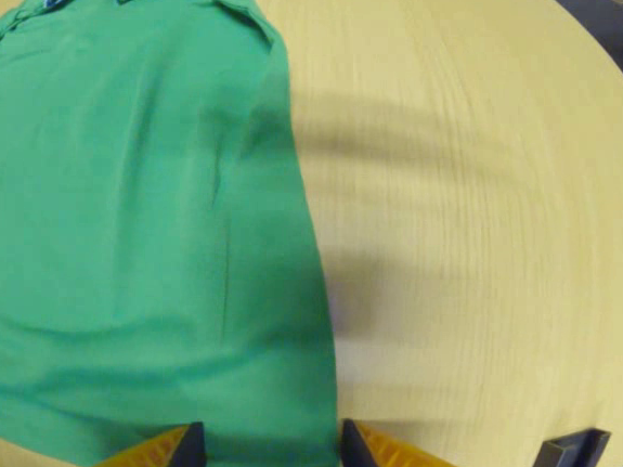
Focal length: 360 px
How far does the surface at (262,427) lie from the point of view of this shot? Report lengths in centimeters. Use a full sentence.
Along the camera's viewing axis, the surface at (262,427) is 11.8 centimeters out.
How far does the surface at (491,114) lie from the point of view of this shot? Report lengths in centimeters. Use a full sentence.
Along the camera's viewing axis, the surface at (491,114) is 17.4 centimeters out.
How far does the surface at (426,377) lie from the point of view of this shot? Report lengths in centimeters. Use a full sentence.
Along the camera's viewing axis, the surface at (426,377) is 13.0 centimeters out.
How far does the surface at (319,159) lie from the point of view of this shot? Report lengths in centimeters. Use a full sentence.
Along the camera's viewing axis, the surface at (319,159) is 15.1 centimeters out.
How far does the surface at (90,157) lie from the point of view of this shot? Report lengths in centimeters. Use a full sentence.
Along the camera's viewing axis, the surface at (90,157) is 13.6 centimeters out.
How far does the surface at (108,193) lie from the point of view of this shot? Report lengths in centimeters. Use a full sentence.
Along the camera's viewing axis, the surface at (108,193) is 13.3 centimeters out.
